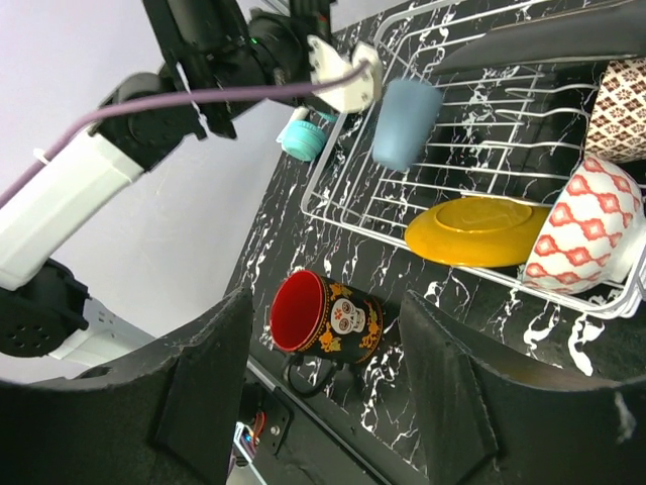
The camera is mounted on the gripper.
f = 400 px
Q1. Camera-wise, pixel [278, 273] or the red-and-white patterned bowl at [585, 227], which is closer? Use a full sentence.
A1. Comparing pixel [278, 273] with the red-and-white patterned bowl at [585, 227], the nearer to the camera is the red-and-white patterned bowl at [585, 227].

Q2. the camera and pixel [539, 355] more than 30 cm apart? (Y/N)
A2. Y

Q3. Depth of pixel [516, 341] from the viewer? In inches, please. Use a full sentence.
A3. In this image, the depth of pixel [516, 341] is roughly 15.5 in.

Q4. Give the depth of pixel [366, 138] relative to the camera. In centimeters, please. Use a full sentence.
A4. The depth of pixel [366, 138] is 69.7 cm.

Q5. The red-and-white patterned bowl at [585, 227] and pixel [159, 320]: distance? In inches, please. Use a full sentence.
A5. The distance separating the red-and-white patterned bowl at [585, 227] and pixel [159, 320] is roughly 32.3 in.

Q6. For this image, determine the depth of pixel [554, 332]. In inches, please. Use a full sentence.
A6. Relative to the camera, pixel [554, 332] sits at a depth of 14.6 in.

